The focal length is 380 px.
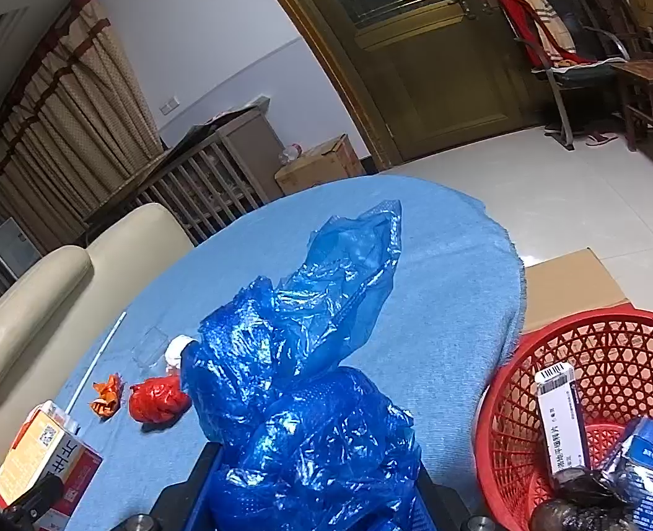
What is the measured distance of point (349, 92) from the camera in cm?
245.1

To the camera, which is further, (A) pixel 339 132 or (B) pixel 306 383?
(A) pixel 339 132

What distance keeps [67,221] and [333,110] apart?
9.686ft

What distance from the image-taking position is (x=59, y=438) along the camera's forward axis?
0.174 meters

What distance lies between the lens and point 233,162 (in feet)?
7.209

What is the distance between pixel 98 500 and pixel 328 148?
7.681 feet

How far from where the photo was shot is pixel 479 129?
2.436 m

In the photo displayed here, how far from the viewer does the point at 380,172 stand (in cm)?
270.1

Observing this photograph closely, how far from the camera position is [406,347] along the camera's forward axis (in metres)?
0.315

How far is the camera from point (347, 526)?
8.3 centimetres

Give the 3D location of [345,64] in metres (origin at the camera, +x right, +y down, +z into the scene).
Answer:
(0.145, -1.400, 2.368)

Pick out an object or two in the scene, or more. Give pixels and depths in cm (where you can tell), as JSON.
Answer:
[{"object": "crumpled blue plastic bag", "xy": [304, 408], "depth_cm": 9.9}, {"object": "red mesh basket", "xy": [620, 347]}]

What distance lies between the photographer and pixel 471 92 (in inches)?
91.07

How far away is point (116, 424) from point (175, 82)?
2850mm

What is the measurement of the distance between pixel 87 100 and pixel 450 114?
9.505 feet

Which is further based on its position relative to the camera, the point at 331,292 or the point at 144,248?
the point at 144,248

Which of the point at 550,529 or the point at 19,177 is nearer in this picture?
the point at 550,529

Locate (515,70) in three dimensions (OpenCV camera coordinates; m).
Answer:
(1.266, -1.397, 2.123)
